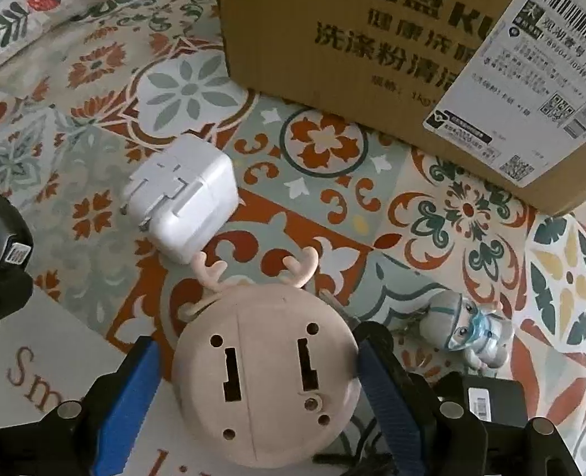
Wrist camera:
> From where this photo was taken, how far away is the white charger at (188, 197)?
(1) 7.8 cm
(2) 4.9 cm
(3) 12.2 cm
(3)
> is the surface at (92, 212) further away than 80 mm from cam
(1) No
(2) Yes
(2)
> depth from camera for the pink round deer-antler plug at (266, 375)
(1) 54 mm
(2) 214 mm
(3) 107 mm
(3)
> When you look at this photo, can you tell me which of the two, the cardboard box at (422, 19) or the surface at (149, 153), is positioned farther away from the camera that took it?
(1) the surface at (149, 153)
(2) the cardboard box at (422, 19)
(1)
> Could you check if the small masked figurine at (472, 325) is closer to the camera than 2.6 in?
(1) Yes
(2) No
(2)
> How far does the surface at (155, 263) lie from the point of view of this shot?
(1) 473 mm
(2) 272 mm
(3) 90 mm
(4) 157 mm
(4)
